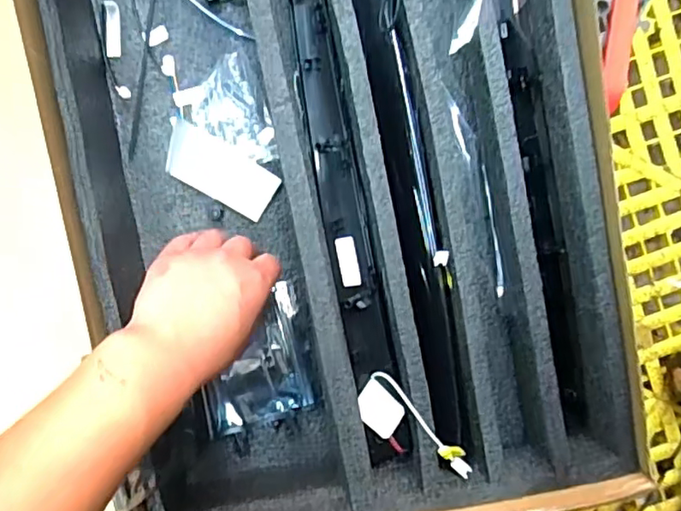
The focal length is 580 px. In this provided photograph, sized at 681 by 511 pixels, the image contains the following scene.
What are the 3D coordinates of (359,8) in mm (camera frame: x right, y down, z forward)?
(14, -193, 455)

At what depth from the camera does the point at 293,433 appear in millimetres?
545

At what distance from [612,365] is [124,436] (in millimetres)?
373

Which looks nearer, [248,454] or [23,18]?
[23,18]

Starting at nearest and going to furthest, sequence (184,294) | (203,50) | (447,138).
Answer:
(184,294) → (447,138) → (203,50)

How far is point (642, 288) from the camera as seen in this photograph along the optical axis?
0.627 meters

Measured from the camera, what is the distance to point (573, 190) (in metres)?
0.465

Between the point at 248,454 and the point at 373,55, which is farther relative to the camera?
the point at 248,454

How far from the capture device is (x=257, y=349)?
537 millimetres

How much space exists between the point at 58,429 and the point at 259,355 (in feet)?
0.795

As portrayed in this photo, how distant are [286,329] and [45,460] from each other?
27.0cm

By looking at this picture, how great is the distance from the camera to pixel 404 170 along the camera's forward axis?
0.474 m

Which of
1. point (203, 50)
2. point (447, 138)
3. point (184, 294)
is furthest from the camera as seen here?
point (203, 50)

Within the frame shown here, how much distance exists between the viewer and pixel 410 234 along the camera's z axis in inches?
18.92

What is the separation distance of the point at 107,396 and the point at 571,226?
367mm

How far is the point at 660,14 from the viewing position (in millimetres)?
593

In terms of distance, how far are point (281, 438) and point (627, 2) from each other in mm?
528

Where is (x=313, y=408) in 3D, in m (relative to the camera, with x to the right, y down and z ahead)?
(-0.026, 0.145, 0.556)

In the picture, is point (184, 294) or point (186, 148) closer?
point (184, 294)

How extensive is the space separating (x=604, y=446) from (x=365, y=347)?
21.1 centimetres

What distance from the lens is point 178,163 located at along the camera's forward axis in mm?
522

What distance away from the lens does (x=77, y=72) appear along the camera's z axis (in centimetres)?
44.3

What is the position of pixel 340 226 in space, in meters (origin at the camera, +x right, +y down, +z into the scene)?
(-0.001, -0.024, 0.485)
